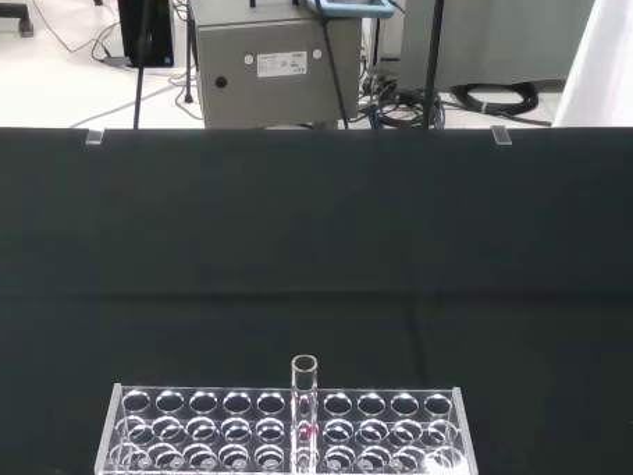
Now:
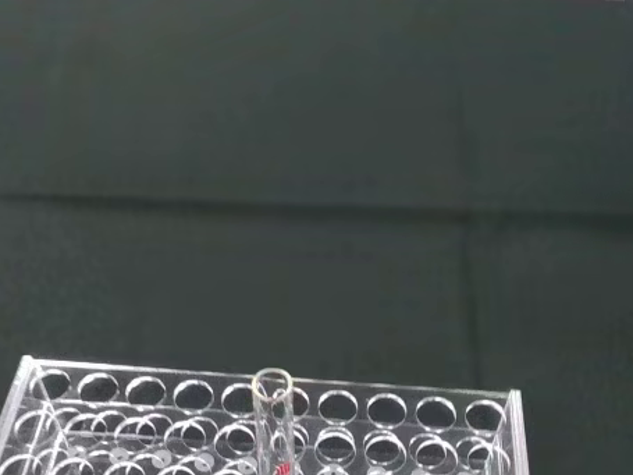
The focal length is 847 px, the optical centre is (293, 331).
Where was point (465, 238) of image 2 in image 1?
[410, 310]
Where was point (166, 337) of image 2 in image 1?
[199, 384]
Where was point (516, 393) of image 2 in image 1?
[457, 388]
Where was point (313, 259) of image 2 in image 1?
[301, 328]
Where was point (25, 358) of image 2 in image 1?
[116, 385]
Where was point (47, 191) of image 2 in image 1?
[95, 291]
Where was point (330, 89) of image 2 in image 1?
[299, 214]
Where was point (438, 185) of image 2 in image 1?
[387, 276]
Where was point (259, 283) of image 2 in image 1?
[263, 345]
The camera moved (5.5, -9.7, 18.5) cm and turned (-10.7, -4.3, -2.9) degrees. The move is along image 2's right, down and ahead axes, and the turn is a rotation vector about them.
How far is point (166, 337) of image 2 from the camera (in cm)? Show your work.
In image 1: (199, 384)
Lens distortion: small
Without the rotation = (199, 384) rotated by (10.7, 4.3, 2.9) degrees = (264, 222)
Shift in y = 222 - 337 = -115 px
Pixels from centre = 222 - 331 = -109 px
Depth = (focal length * move down - pixels from centre * move ahead) / shift = (847 * (-9.7) - (-109) * 18.5) / (-115) = (-8215.9 - (-2016.5)) / (-115) = -6199.4 / (-115) = 53.9 cm
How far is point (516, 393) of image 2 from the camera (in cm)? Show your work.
In image 1: (457, 388)
Lens distortion: small
Without the rotation = (457, 388) rotated by (10.7, 4.3, 2.9) degrees = (526, 239)
Shift in y = 239 - 393 = -154 px
Pixels from centre = 239 - 331 = -92 px
Depth = (focal length * move down - pixels from centre * move ahead) / shift = (847 * (-9.7) - (-92) * 18.5) / (-154) = (-8215.9 - (-1702)) / (-154) = -6513.9 / (-154) = 42.3 cm
